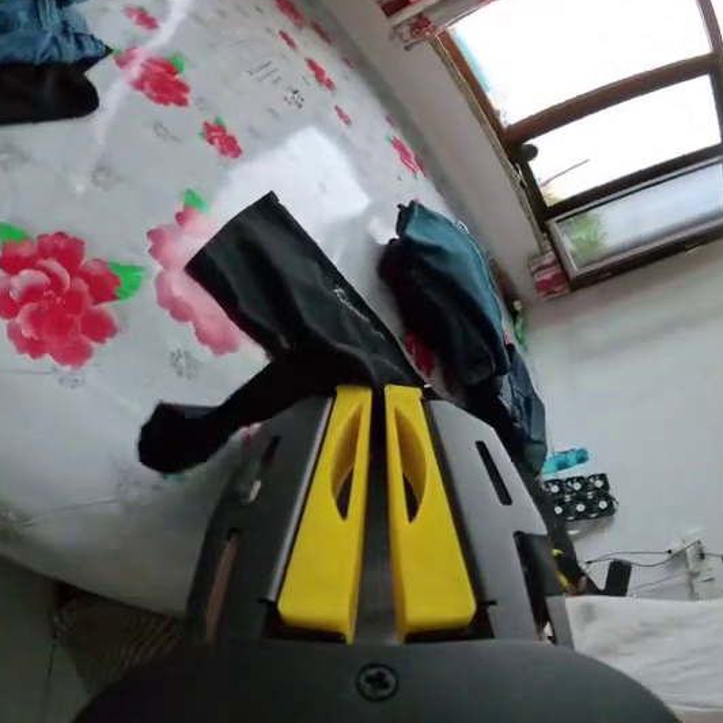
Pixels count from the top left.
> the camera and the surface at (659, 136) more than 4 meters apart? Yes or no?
no
